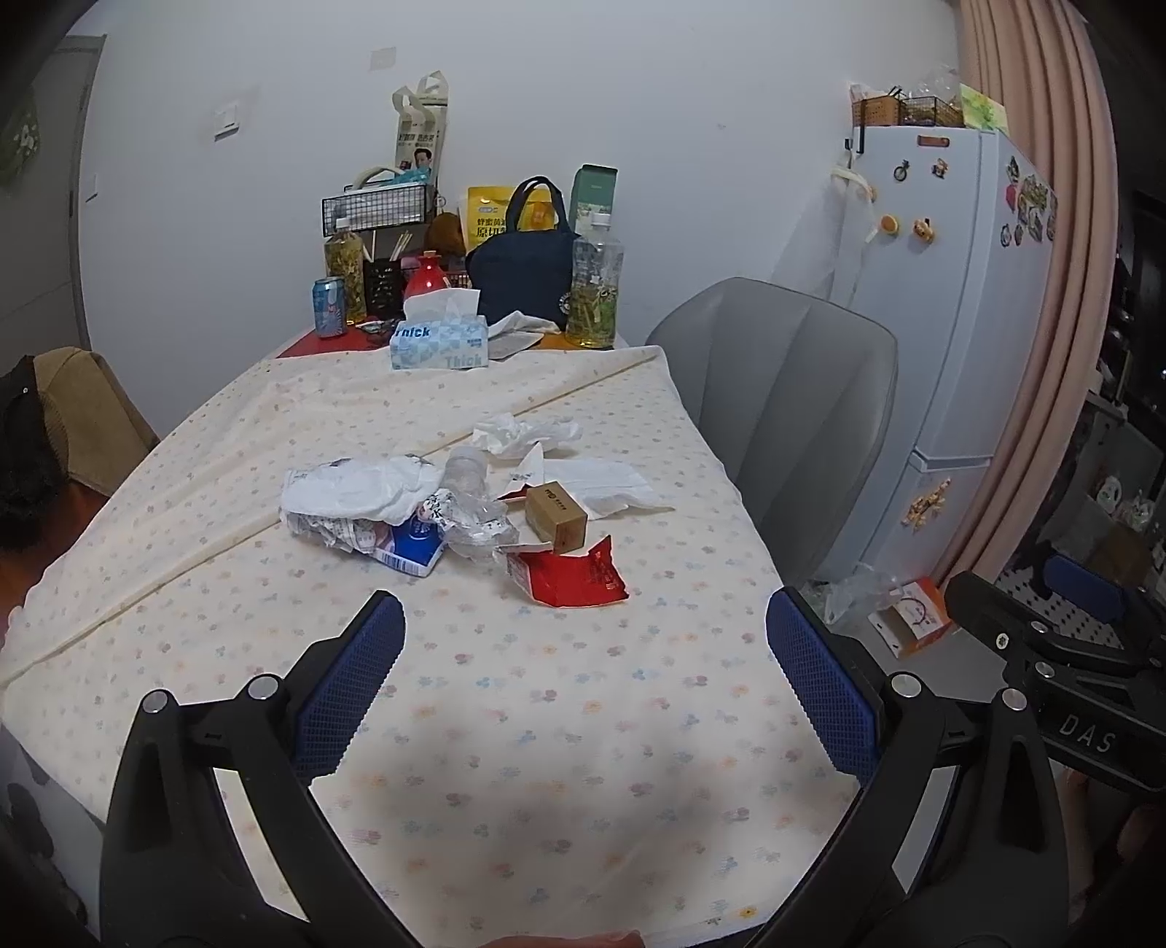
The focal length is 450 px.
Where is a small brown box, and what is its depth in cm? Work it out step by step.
Position in the image: (556, 518)
Endpoints: (528, 487), (581, 546)
Size in the image = √((581 - 528)² + (546 - 487)²) = 79 px
Actual size ≈ 5.8 cm
Depth = focal length · actual size / size in the image = 450 · 5.8 / 79 = 33.0 cm
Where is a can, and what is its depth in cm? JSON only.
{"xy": [326, 291], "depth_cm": 68.6}
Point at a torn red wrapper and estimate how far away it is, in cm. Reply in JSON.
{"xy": [556, 580], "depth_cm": 29.4}
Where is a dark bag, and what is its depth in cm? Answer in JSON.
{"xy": [519, 267], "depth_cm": 74.1}
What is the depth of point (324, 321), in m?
0.715
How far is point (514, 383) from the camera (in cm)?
54.8
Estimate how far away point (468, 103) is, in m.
0.798
